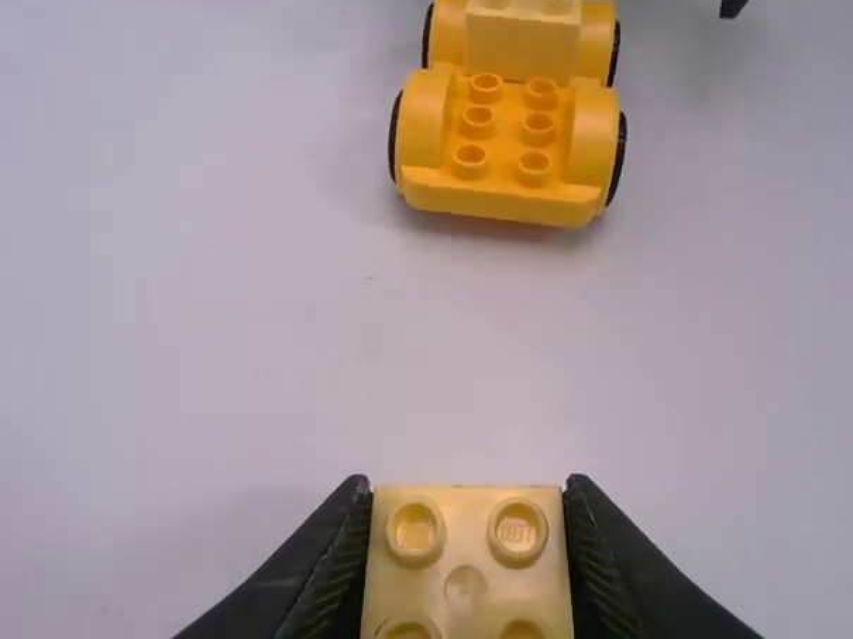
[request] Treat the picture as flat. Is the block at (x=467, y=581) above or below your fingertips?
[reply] Below.
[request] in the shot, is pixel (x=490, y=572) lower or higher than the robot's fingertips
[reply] Lower.
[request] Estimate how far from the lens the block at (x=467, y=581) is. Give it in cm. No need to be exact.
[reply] About 9 centimetres.
